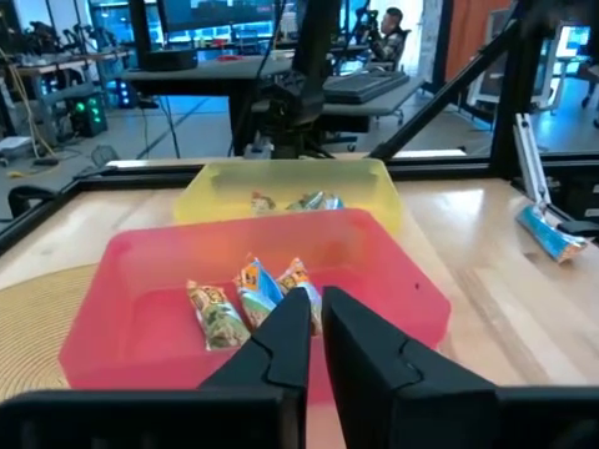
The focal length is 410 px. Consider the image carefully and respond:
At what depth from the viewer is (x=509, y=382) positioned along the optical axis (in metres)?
0.303

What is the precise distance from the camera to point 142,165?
0.771 metres

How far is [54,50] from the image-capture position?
399.4cm

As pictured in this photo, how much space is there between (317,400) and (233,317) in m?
0.098

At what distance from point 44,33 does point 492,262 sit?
189.49 inches

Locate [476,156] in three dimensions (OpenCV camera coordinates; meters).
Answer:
(0.307, -0.119, 0.726)

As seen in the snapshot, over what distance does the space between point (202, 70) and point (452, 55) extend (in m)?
3.281

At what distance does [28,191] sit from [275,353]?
700mm

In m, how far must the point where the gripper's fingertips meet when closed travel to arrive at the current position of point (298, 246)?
0.313

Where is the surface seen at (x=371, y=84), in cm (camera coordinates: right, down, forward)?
(18.6, -36.9, 108.0)

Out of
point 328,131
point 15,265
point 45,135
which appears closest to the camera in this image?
point 15,265

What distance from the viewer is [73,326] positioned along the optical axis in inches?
10.24

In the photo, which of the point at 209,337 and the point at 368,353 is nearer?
the point at 368,353

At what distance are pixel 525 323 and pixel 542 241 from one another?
155 mm

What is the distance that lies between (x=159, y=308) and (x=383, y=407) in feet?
1.177

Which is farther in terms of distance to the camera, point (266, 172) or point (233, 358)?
point (266, 172)

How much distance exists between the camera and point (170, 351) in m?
0.333

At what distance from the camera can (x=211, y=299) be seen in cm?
36.0

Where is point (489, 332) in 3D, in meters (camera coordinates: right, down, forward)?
(0.161, 0.092, 0.353)

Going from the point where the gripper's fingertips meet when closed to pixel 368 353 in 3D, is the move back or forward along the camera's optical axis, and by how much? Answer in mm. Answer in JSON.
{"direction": "back", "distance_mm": 40}

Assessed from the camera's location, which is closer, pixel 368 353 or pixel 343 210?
pixel 368 353

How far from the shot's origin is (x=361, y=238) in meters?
0.424

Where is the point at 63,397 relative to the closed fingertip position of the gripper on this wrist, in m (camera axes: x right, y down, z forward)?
(-0.024, -0.005, -0.076)

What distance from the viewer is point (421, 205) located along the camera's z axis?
23.58 inches

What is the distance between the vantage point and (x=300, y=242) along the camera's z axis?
16.63 inches

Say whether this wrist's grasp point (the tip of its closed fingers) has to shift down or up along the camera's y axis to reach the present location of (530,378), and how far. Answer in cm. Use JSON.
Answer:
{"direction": "down", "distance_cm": 9.3}

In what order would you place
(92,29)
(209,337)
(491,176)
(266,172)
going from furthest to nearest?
1. (92,29)
2. (491,176)
3. (266,172)
4. (209,337)
